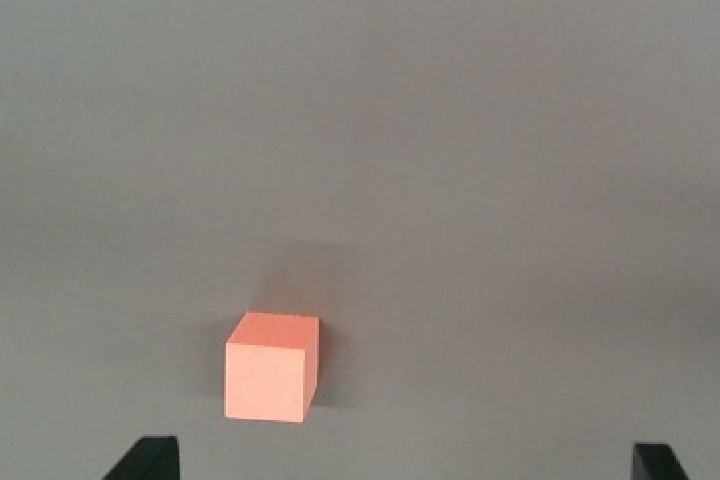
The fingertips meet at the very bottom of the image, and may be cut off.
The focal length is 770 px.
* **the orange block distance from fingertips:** 17 in
